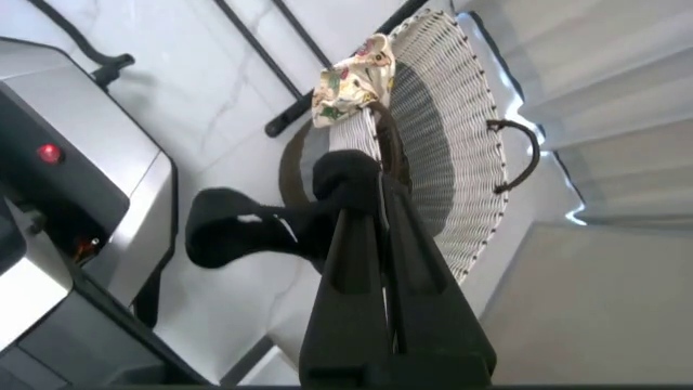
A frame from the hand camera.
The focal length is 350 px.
(1) distance from camera to the point at (x=463, y=239)? [inches]
Solution: Approx. 27.5 inches
(2) Out of the point at (x=34, y=367) and the point at (x=450, y=27), which is closer in?
Solution: The point at (x=34, y=367)
(3) Find the distance between the point at (x=41, y=132) and the camera. [inches]
Solution: Approx. 20.5 inches
(4) Is the camera more than 100 inches away from the point at (x=534, y=342)?
Solution: No
(5) how far between the point at (x=463, y=239) and the point at (x=450, y=27)
[inches]
Solution: Approx. 16.7 inches
(6) The point at (x=408, y=37) is how far from the camera? [inches]
Solution: Approx. 28.0 inches
(7) Determine whether the point at (x=458, y=155) is positioned at a distance of less than 49 inches from the camera.
Solution: Yes
(8) How far are the point at (x=41, y=132) and the point at (x=34, y=367) from each other? [inches]
Solution: Approx. 14.5 inches
